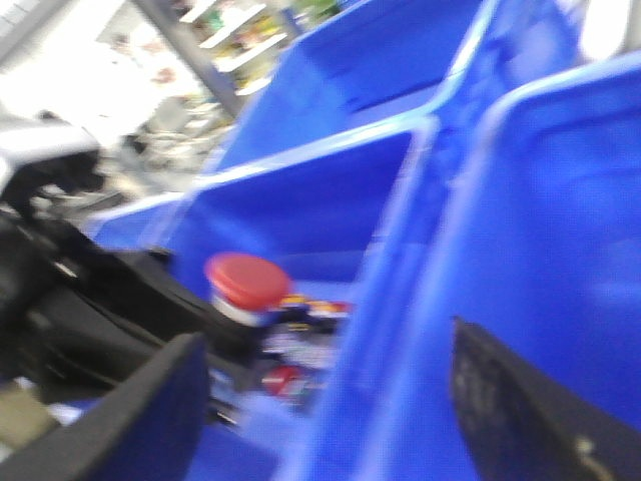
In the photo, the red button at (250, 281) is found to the left of the gripper.
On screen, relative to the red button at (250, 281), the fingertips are lower.
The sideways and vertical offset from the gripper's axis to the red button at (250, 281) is 3.2 cm left and 2.2 cm down.
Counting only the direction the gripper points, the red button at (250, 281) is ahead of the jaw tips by 8.7 cm.
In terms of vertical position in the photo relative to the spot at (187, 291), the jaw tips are further down.
